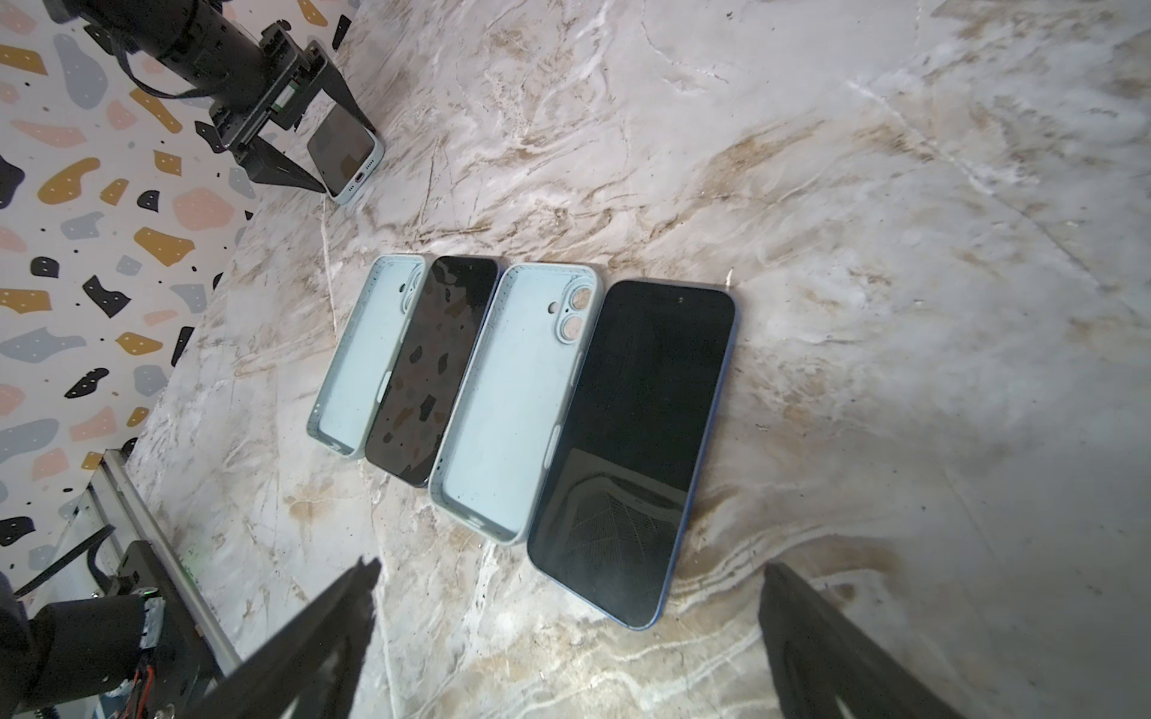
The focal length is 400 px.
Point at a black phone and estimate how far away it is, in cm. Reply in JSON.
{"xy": [609, 522], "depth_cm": 18.7}
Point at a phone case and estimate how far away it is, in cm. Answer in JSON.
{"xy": [501, 435], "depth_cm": 23.6}
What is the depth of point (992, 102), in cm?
17.4
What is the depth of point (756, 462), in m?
0.173
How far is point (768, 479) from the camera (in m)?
0.169
